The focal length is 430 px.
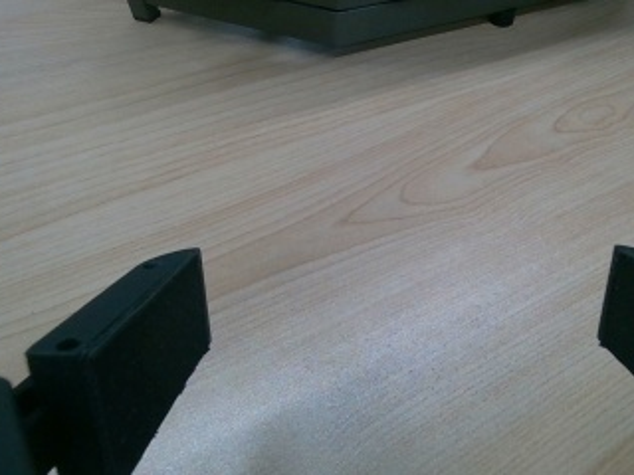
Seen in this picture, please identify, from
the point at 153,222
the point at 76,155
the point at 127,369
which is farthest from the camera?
the point at 76,155

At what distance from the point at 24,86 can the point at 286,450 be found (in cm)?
27.7

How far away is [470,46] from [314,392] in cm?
27.9

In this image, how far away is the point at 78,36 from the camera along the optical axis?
32.5 centimetres

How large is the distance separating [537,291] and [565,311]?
14 millimetres

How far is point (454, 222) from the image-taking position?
0.214 meters

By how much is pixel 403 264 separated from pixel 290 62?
18.0 centimetres

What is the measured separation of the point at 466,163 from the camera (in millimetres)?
240

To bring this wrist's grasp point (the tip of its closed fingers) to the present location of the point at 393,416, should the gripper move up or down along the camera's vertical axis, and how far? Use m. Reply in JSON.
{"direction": "down", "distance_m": 0.060}

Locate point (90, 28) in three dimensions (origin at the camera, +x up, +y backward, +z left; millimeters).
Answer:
(153, -331, 165)

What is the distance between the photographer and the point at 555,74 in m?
0.294

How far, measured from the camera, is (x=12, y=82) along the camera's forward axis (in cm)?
29.1

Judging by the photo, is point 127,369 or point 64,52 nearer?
point 127,369

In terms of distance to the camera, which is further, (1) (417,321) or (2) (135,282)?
(1) (417,321)

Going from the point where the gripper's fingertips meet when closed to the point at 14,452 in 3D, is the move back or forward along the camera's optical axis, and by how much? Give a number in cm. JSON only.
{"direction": "back", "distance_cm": 6.1}

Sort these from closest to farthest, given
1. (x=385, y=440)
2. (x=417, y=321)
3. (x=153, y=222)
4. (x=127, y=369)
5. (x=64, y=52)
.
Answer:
(x=127, y=369) < (x=385, y=440) < (x=417, y=321) < (x=153, y=222) < (x=64, y=52)

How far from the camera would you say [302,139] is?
0.834 feet

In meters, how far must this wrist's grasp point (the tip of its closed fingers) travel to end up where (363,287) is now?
0.082

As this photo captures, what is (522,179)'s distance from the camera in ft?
0.761

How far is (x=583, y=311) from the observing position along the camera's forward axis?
182 millimetres

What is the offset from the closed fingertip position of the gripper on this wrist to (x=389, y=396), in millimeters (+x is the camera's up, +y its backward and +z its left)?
(-54, -52, -7)

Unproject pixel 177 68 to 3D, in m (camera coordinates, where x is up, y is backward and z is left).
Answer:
(0.114, -0.299, 0.093)

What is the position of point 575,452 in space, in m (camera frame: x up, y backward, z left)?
(-0.079, -0.148, -0.095)

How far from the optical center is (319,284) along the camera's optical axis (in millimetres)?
195

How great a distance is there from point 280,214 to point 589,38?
0.977 ft

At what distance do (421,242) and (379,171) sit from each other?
52 millimetres

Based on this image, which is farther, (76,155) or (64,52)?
(64,52)
